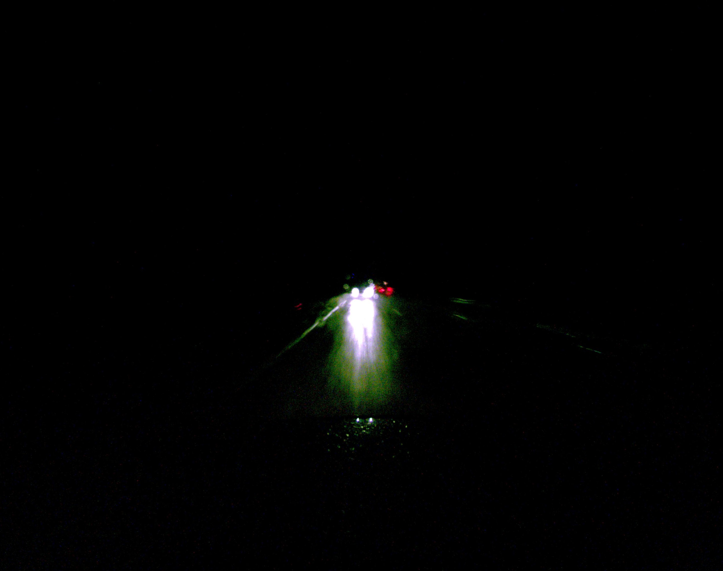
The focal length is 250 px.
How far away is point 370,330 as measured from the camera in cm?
967

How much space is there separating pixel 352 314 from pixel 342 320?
281cm

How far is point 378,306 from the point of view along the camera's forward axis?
2066 centimetres

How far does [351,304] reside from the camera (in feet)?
77.4

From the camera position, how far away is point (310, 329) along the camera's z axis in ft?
31.1

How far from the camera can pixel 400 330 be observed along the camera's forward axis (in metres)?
9.35

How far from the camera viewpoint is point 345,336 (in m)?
8.59

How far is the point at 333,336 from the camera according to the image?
859 centimetres

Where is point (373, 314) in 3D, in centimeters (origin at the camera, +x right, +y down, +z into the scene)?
(59, 151, 1495)

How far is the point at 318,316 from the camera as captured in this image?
11.9 metres

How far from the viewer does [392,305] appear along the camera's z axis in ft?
69.9

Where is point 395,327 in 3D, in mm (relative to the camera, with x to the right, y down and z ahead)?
(1276, 1545, 9979)

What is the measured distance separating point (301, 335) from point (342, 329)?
2.10 m

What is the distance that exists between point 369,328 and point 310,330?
2.25 meters

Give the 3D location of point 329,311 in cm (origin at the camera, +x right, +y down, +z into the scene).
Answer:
(-199, 140, 1522)
